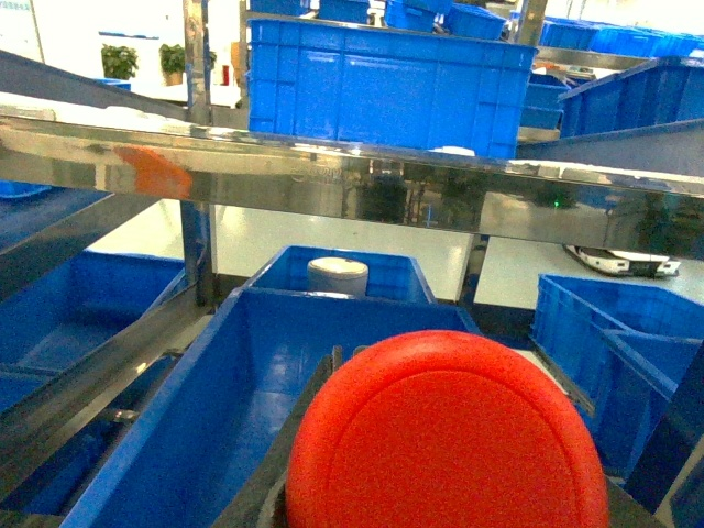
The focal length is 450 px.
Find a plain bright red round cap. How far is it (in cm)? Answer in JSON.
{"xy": [451, 441], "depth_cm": 6.0}
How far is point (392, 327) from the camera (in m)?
0.702
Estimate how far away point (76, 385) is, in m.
0.634
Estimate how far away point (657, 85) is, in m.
0.630
